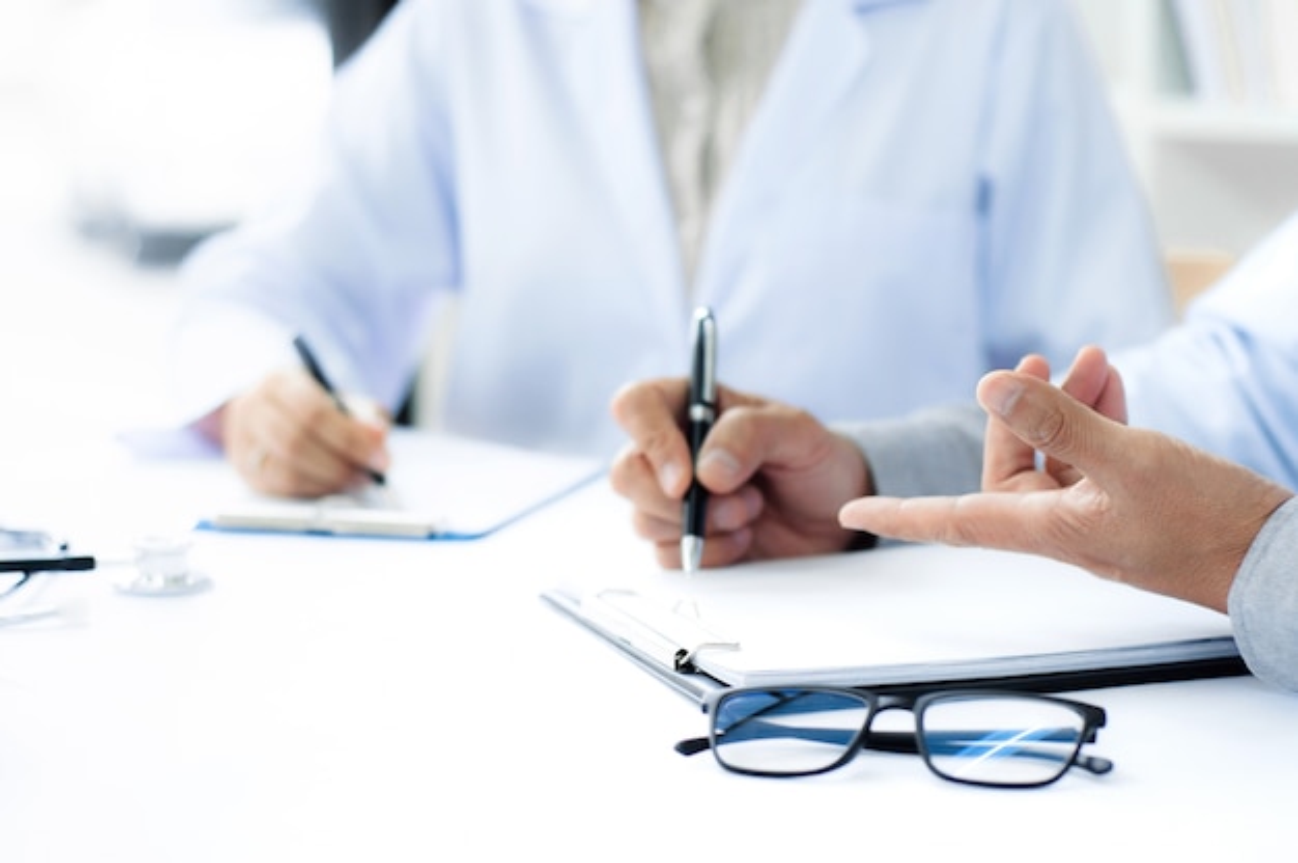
> ok so the black pen at column 699, row 432 and the eyeglasses at column 934, row 737, which one is further away from the camera in this shot
black pen
> Longest visible extent of the black eyeglass frame at column 909, row 739? (Unit: cm) Leave out the unit.
14.0
> Determine the length of the eyeglasses at column 934, row 737. (Unit: cm) Leave out the unit.
14.6
